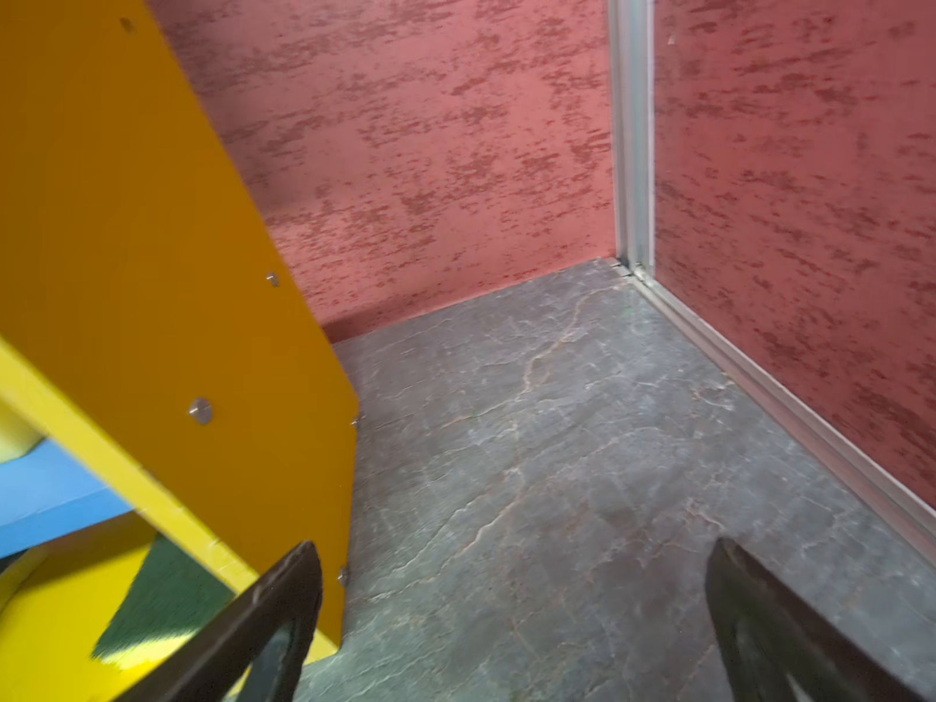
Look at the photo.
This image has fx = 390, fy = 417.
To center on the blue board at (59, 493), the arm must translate left.
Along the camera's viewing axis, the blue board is 131 mm out.
